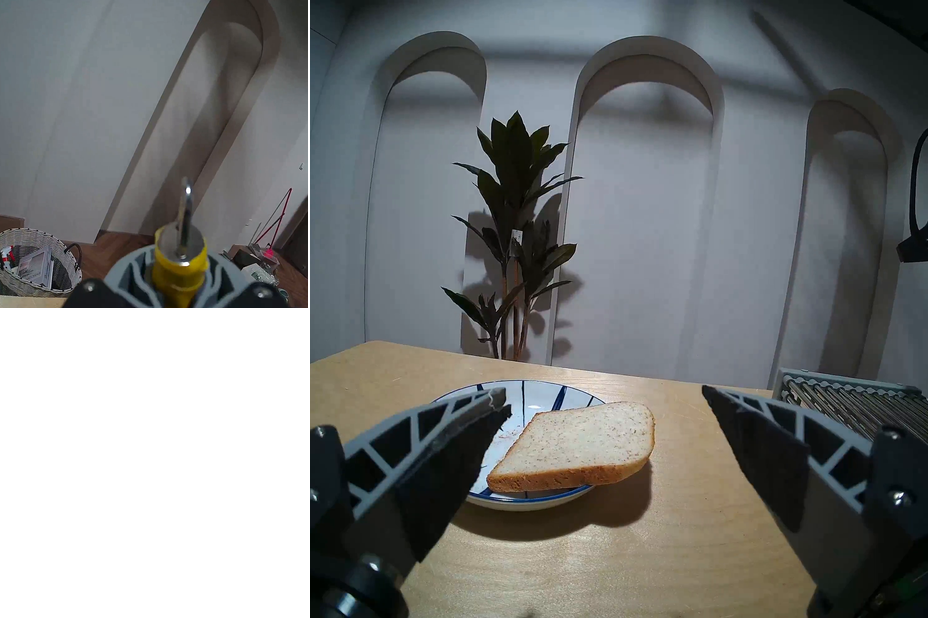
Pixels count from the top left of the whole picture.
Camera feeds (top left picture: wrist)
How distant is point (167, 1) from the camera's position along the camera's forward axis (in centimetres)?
127.1

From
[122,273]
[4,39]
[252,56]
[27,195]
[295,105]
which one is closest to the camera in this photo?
[122,273]

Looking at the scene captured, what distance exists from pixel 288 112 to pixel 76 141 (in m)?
1.87

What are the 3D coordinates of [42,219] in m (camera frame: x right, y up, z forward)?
(-0.730, -0.415, 1.434)

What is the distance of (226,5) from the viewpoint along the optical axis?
1611 mm

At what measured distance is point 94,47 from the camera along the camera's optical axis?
1222 millimetres

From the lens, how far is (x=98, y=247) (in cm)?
163.7

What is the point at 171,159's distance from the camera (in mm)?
1911

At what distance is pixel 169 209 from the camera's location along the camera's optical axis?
2116 mm

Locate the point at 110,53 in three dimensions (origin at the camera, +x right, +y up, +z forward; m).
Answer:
(-0.239, 0.551, 1.263)

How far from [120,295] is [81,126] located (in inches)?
53.15

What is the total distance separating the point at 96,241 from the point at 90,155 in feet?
2.36

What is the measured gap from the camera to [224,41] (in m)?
1.72

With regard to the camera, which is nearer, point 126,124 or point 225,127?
point 126,124

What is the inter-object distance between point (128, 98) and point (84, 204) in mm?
749

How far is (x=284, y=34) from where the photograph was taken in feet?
5.51

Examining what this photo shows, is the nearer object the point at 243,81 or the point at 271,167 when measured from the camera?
the point at 243,81
